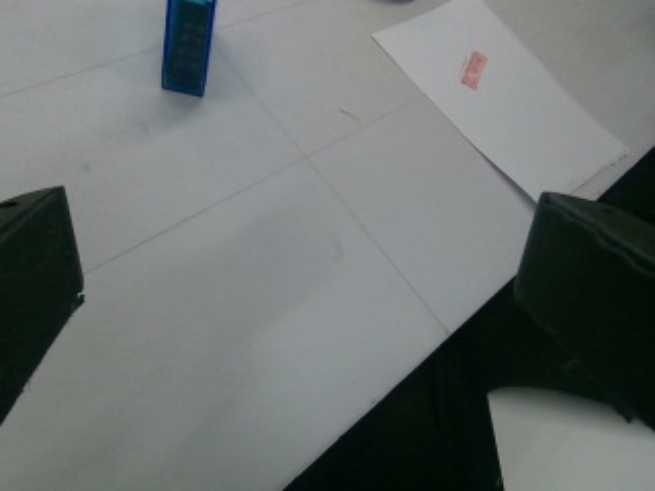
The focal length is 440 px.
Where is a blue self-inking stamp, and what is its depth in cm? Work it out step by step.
Pixel: (185, 31)
Opposite edges: (164, 44), (209, 48)
Apparent size = √((209 - 164)² + (48 - 44)²) = 45 px
Physical size ≈ 2.0 cm
Distance from the camera = focal length × physical size / apparent size = 440 × 2.0 / 45 = 19.6 cm
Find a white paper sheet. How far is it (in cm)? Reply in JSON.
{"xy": [453, 46], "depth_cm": 28.6}
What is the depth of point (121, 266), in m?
0.171
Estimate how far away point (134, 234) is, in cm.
17.8
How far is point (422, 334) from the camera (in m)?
0.191
